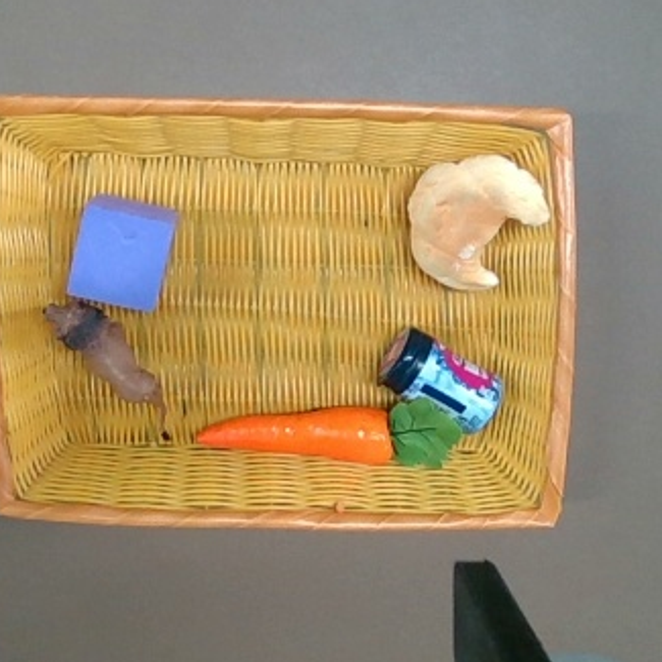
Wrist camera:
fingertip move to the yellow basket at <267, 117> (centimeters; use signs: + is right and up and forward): [0.8, 12.9, 36.1]
